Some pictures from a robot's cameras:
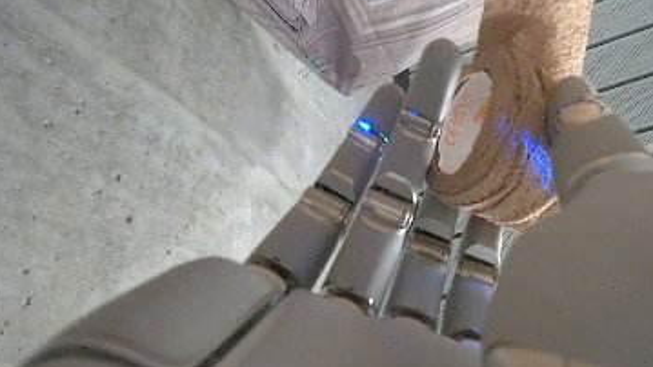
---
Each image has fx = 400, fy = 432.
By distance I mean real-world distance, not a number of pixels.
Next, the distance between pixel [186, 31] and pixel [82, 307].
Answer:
49.6 centimeters
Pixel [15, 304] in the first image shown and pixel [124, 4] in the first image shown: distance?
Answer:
45.3 centimeters
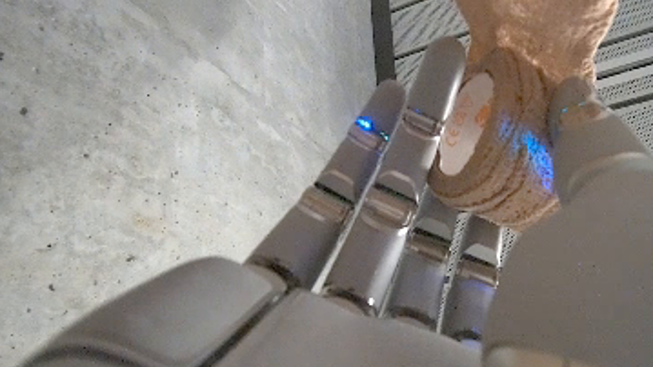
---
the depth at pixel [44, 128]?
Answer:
58.6 centimeters
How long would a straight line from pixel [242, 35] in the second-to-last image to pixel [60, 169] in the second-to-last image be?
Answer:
51.4 centimeters
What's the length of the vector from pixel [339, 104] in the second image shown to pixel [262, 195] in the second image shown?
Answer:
47.7 centimeters
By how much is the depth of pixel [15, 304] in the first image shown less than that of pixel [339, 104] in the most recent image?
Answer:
71.7 centimeters
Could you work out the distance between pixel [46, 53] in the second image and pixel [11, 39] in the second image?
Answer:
3.2 centimeters
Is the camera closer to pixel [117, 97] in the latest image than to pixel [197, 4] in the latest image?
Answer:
yes
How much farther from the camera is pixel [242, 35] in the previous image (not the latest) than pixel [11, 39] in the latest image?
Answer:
43.2 centimeters
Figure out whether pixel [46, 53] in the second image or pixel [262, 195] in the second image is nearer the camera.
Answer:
pixel [46, 53] in the second image
